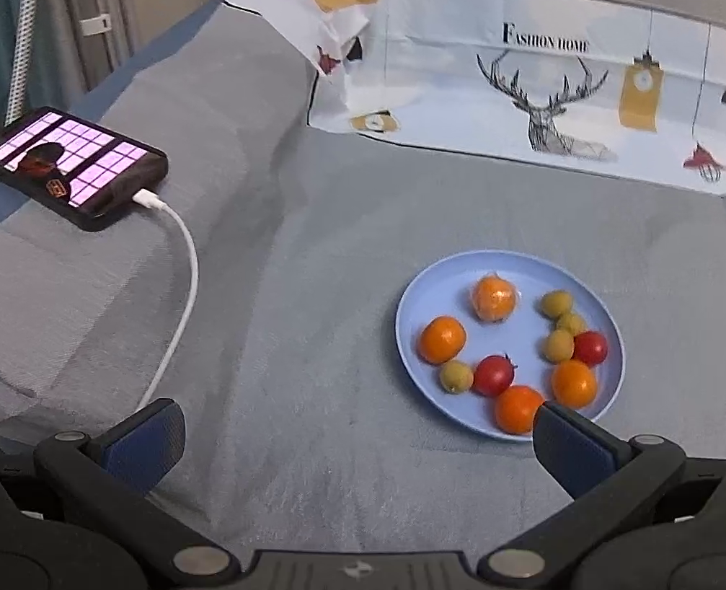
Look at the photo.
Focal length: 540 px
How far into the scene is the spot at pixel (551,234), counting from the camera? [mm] 545
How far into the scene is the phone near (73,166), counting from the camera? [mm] 316
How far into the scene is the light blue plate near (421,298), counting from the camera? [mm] 459
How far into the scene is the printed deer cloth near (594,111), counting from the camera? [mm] 693
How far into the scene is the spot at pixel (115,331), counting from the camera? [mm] 281
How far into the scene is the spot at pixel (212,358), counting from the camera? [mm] 374
